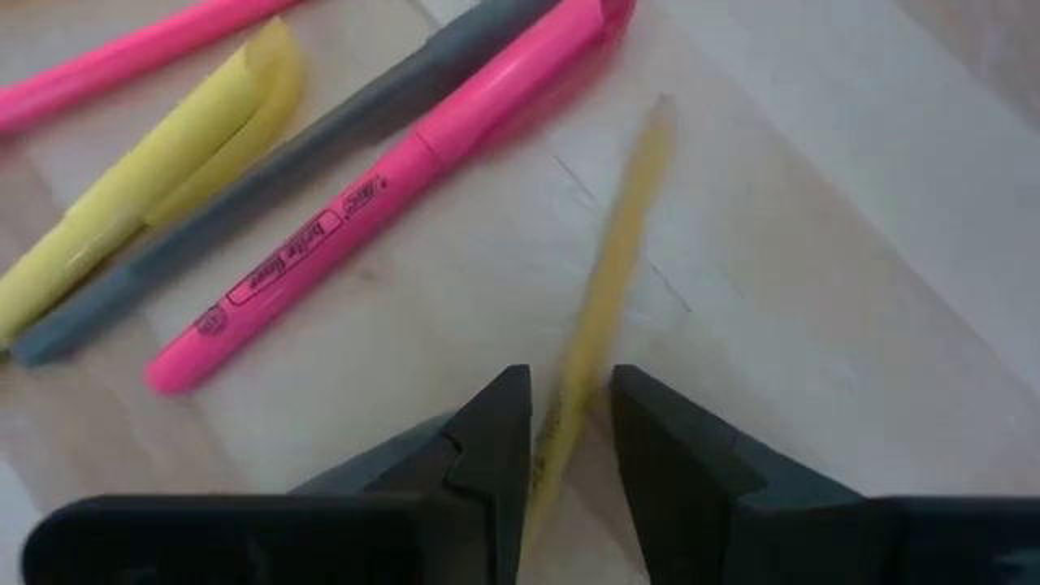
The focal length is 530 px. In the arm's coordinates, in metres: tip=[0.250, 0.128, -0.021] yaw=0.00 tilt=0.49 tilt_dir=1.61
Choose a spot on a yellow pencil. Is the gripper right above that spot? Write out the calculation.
Yellow pencil: at (605, 309)
Spot straight below the gripper: (572, 386)
Error right in the picture: about 0.007 m
Error up in the picture: about 0.016 m
Picture right, in the arm's axes = (cos(yaw), sin(yaw)) = (cos(0.00), sin(0.00)) = (1.000, 0.000)
Picture up, in the arm's axes = (-sin(yaw), cos(yaw)) = (0.000, 1.000)
Move = error right * picture right + error up * picture up = 0.007 * (1.000, 0.000) + 0.016 * (0.000, 1.000) = (0.007, 0.016) m
New position = tip + move = (0.250, 0.128) + (0.007, 0.016) = (0.257, 0.144) m
Length of the move = sqrt(0.007^2 + 0.016^2) = 0.017 m
Lined up (within 0.02 m)? 0.017 < 0.02, so yes
